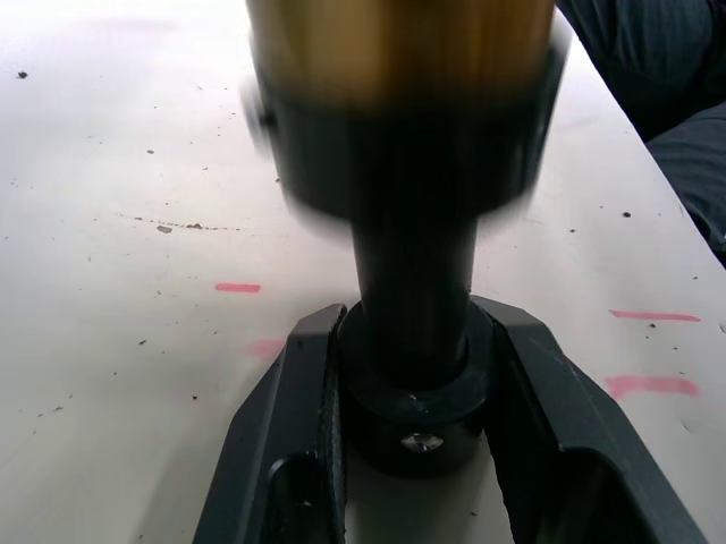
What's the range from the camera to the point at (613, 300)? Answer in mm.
119

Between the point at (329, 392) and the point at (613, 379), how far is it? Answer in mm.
74

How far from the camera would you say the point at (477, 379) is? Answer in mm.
72

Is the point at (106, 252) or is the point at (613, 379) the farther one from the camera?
point at (106, 252)

